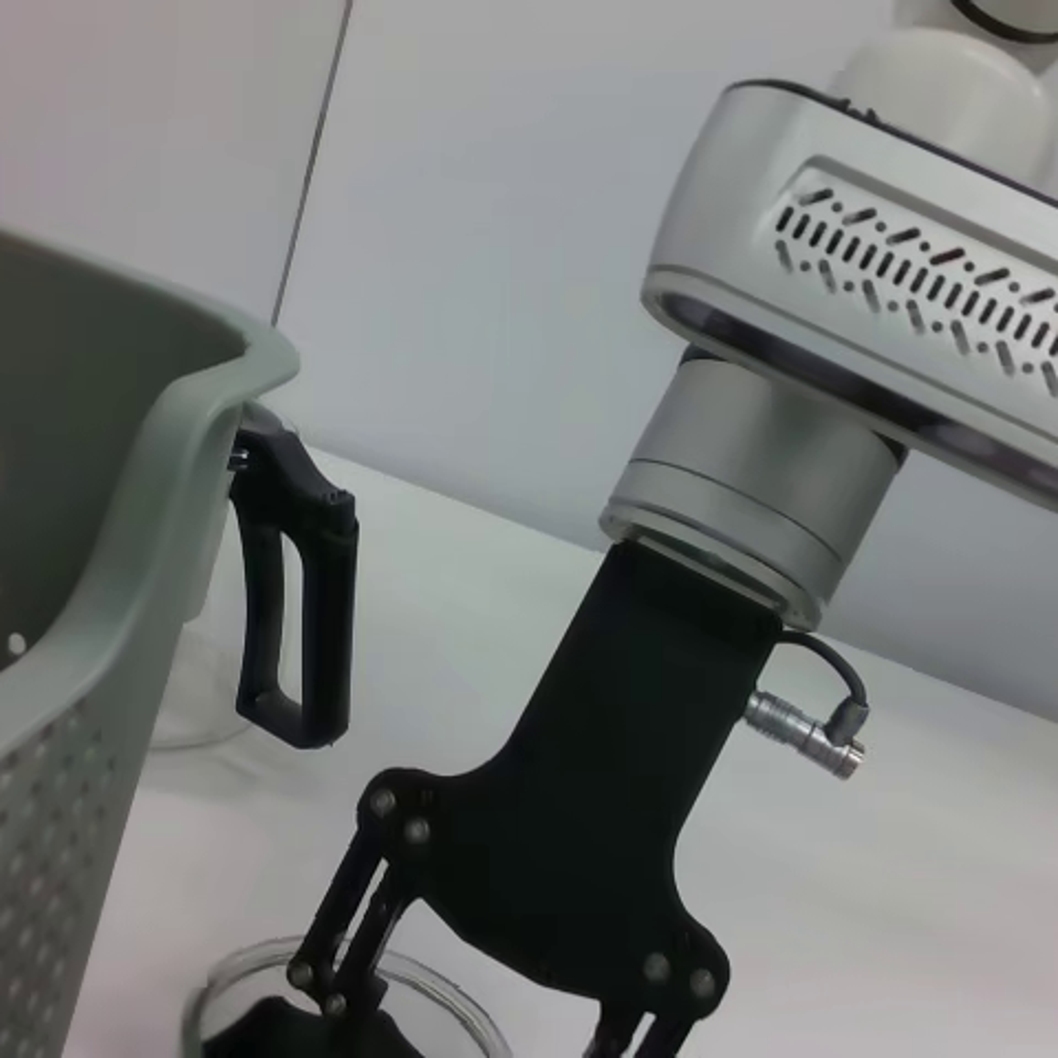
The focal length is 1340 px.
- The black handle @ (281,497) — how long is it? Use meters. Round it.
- 0.11 m.
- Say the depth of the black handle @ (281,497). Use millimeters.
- The camera is 444 mm from the black handle @ (281,497).
